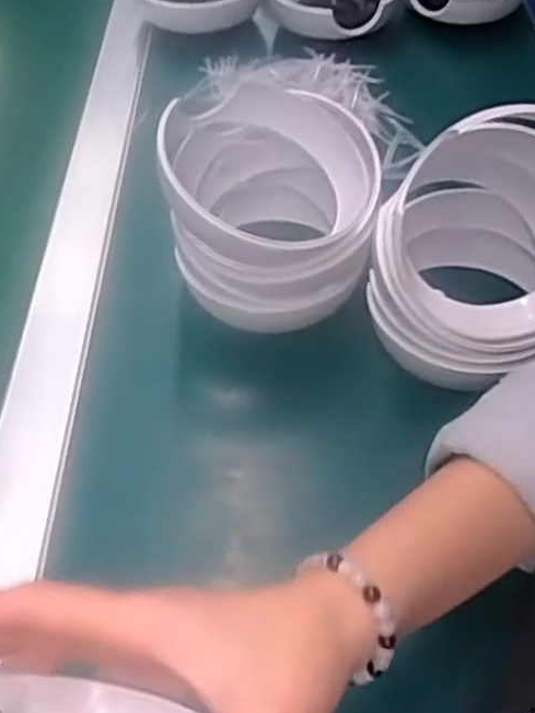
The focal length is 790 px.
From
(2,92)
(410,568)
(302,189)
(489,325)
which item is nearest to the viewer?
(410,568)

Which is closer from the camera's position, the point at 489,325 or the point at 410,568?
the point at 410,568

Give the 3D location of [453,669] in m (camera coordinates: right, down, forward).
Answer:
(0.082, 0.137, 0.340)

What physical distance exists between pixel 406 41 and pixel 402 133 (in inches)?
5.03

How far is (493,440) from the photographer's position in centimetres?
31.1

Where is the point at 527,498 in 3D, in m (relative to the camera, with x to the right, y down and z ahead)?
(0.100, 0.055, 0.300)

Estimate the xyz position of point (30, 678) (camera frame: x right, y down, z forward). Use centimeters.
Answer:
(-8.6, 11.7, 28.5)

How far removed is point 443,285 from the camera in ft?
1.712

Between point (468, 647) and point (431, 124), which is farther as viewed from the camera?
point (431, 124)

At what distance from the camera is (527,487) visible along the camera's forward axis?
29.9cm

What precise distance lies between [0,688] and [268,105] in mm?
343

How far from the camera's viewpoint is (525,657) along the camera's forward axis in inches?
12.69

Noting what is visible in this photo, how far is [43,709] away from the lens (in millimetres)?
283

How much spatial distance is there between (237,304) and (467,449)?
0.190 metres

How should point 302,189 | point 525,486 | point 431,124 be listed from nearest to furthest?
point 525,486 → point 302,189 → point 431,124

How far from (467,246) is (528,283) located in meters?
0.045

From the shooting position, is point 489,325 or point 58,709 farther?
point 489,325

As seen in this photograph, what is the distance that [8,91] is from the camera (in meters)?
1.606

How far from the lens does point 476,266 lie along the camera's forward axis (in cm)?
50.7

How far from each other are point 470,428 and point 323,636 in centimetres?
11.4

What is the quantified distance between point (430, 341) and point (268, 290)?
0.314 feet

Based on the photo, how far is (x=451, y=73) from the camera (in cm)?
67.9

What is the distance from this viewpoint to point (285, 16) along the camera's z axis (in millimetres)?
672
